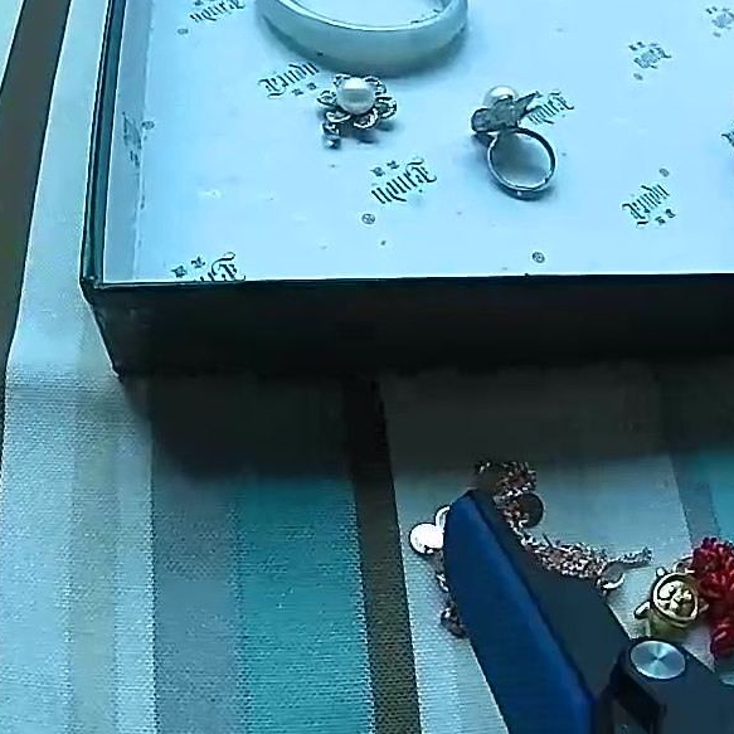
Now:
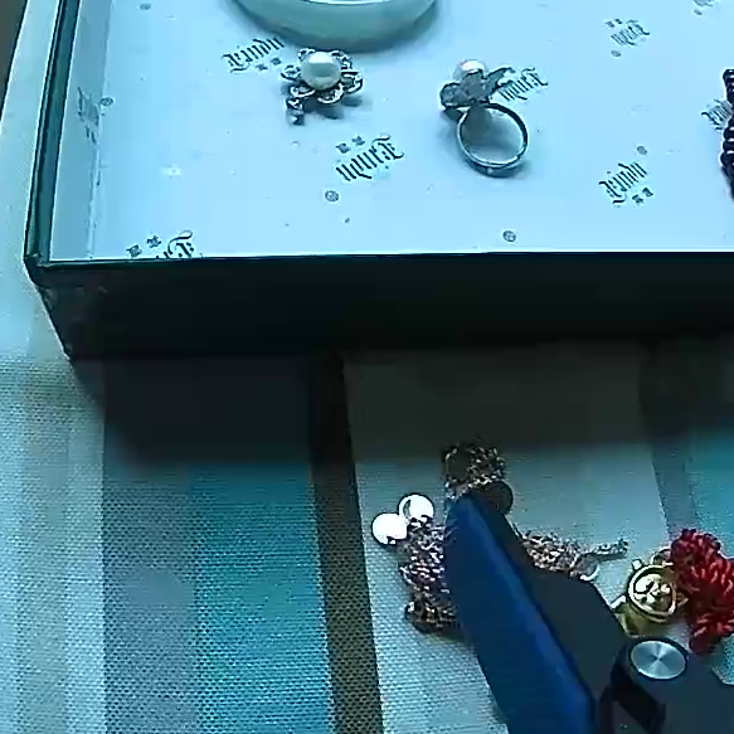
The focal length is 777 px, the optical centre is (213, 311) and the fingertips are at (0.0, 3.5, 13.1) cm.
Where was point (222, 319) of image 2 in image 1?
[263, 338]
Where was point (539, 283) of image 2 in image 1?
[566, 304]
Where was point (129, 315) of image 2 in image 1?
[175, 335]
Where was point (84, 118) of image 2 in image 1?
[129, 142]
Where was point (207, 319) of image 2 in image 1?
[249, 338]
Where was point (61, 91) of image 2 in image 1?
[108, 115]
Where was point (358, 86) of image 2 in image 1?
[391, 111]
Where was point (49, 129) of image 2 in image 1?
[99, 152]
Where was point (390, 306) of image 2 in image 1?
[427, 327]
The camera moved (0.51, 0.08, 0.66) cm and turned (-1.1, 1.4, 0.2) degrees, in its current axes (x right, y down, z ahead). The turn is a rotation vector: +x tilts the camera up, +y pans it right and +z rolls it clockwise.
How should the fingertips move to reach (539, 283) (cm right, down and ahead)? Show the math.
In image 1: (566, 304)
Lens distortion: too large to triangulate
Depth by eye ≈ 13.8 cm
Right of the camera ≈ 6.2 cm
Down from the camera ≈ -0.5 cm
From the fingertips = (right, down, depth) - fingertips = (6.2, -0.5, 13.8) - (0.0, 3.5, 13.1) = (6.2, -4.0, 0.7) cm
If I closed now, would that point be between the fingertips? no
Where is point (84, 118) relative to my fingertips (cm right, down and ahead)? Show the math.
In image 1: (129, 142)
Lens distortion: small
With the camera's turn undone = (129, 142) rotated by (1.1, -1.4, -0.2) degrees = (109, 126)
Disparity in x = 109 - 84 = 25 px
Pixels from centre = 109 - 213 = -104 px
Depth = (focal length * move right - pixels from centre * move ahead) / disparity = (777 * 0.51 - (-104) * 0.66) / 25 = (396.27 - (-68.64)) / 25 = 464.91 / 25 = 18.6 cm
Right of the camera ≈ -3.2 cm
Down from the camera ≈ -4.8 cm
From the fingertips = (right, down, depth) - fingertips = (-3.2, -4.8, 18.6) - (0.0, 3.5, 13.1) = (-3.2, -8.3, 5.5) cm
If I closed now, would that point be between the fingertips? no
